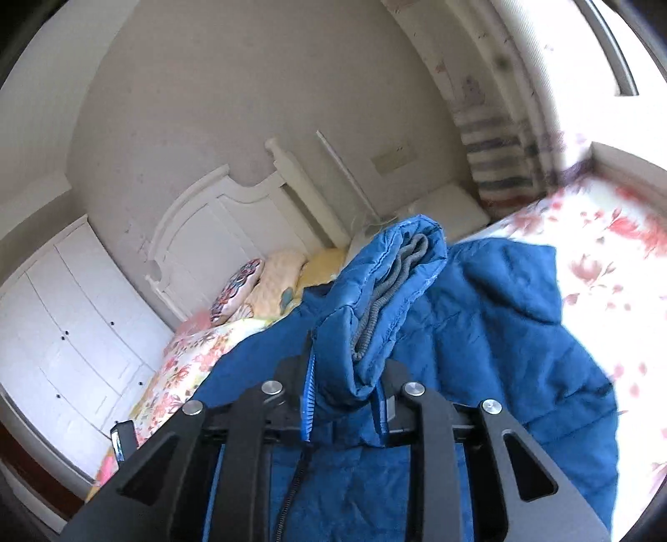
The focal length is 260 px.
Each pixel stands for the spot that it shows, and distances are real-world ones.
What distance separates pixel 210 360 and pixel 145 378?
1924 millimetres

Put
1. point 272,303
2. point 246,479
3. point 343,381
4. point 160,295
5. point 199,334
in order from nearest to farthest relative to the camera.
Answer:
point 246,479 → point 343,381 → point 199,334 → point 272,303 → point 160,295

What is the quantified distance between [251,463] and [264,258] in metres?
1.280

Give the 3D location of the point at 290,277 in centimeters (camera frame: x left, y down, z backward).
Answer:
(18.7, -0.1, -107.1)

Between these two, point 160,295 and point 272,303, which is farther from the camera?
point 160,295

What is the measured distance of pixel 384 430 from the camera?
2.58 inches

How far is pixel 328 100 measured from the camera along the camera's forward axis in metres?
0.843

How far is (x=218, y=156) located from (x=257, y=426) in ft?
4.191

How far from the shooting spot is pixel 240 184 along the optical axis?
1.107m

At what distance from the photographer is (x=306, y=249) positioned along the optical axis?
1.205 m

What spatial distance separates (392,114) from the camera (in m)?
0.833

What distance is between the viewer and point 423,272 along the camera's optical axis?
4.84 inches

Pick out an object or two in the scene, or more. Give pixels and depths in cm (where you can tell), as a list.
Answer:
- white headboard (217, 225): 122.4 cm
- grey elastic cord (373, 319)
- blue jacket (479, 333)
- black zipper (291, 491)
- striped curtain (495, 163): 57.4 cm

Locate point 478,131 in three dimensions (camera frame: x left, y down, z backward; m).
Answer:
(-0.402, -0.407, -0.557)

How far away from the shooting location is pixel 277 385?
78 millimetres

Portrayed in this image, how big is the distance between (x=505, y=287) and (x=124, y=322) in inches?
98.64

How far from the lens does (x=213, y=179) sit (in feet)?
3.546

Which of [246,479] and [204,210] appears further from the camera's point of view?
[204,210]
